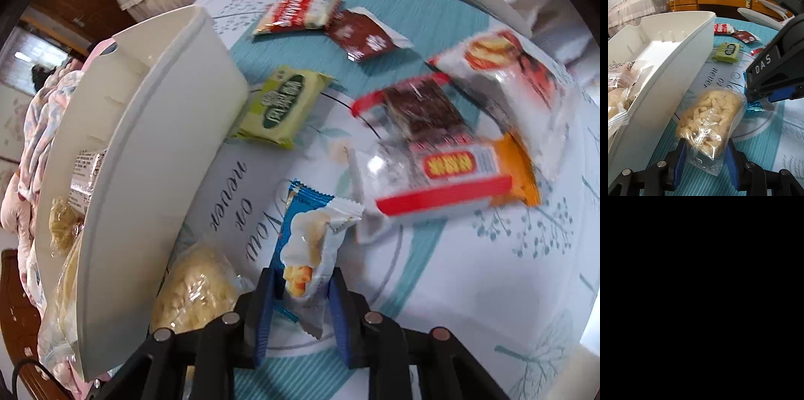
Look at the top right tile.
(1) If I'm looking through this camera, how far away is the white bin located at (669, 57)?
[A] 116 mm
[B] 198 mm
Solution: [A] 116 mm
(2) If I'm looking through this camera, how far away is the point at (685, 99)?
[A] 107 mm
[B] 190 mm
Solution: [B] 190 mm
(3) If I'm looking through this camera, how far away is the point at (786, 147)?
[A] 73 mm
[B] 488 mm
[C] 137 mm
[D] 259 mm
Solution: [C] 137 mm
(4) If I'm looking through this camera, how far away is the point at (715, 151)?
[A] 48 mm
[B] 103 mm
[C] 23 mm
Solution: [B] 103 mm
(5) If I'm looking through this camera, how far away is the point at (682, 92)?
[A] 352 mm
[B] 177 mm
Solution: [B] 177 mm
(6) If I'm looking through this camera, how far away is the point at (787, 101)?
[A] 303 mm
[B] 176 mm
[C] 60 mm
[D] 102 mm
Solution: [B] 176 mm
